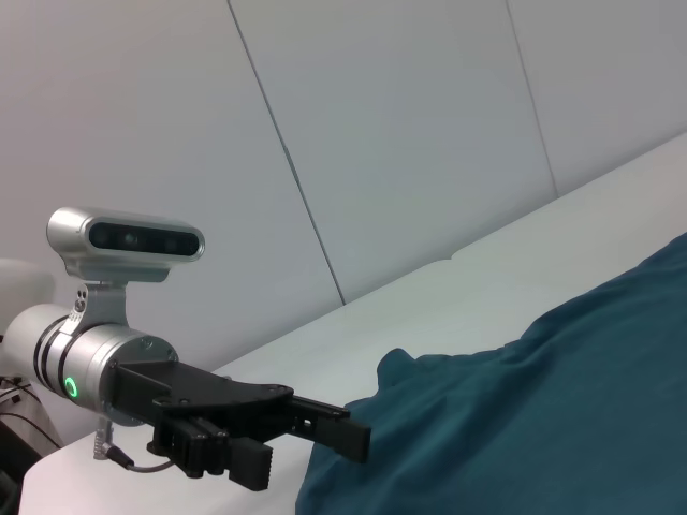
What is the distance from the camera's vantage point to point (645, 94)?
103.9 cm

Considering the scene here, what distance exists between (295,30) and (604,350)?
0.537m

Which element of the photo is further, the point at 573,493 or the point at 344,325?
the point at 344,325

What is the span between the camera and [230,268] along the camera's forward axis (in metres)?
0.850

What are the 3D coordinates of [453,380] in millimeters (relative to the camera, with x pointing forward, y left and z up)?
(569, -91, -105)

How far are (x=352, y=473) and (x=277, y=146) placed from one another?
0.473 m

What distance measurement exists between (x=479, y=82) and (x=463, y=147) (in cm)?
9.3

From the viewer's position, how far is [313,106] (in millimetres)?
848

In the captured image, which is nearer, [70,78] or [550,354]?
[550,354]

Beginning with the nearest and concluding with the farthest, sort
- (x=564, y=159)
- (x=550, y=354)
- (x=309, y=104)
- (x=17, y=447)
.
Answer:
(x=550, y=354) → (x=309, y=104) → (x=564, y=159) → (x=17, y=447)

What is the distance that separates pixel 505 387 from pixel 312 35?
522 millimetres

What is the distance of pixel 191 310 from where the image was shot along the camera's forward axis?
0.843m

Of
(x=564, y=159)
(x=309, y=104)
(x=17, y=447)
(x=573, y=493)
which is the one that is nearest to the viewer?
(x=573, y=493)

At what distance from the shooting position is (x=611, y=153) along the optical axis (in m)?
1.040

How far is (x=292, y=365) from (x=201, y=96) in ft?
1.127

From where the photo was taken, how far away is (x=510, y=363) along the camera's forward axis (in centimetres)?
57.0

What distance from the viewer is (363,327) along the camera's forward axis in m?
0.799

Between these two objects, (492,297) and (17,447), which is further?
(17,447)

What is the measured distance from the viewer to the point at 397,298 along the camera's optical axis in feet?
2.782

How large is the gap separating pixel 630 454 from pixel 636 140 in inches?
29.91

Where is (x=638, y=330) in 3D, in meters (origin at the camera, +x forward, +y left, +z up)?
(0.545, -0.239, -0.059)

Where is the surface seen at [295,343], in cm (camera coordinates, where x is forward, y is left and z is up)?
(83.4, 6.9, -10.8)

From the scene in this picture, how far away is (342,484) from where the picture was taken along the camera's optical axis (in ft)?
1.609
